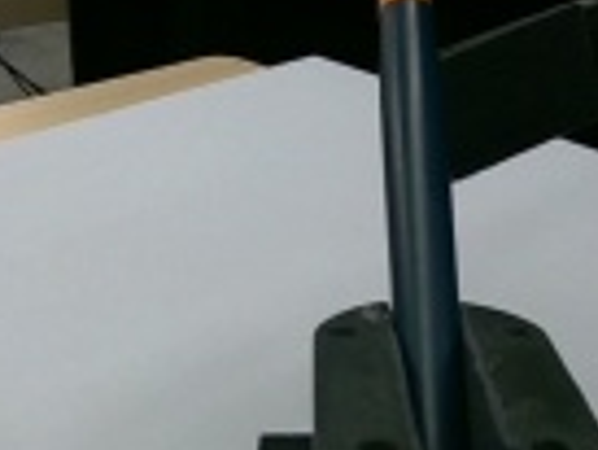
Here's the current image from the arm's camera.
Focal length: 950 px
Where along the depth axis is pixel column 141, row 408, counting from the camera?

about 33 centimetres

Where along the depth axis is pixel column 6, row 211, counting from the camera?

about 46 centimetres

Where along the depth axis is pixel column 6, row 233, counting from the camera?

about 44 centimetres

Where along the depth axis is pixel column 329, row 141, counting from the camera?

about 58 centimetres

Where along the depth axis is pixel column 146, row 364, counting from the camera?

about 36 centimetres

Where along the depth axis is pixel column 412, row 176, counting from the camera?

about 9 centimetres

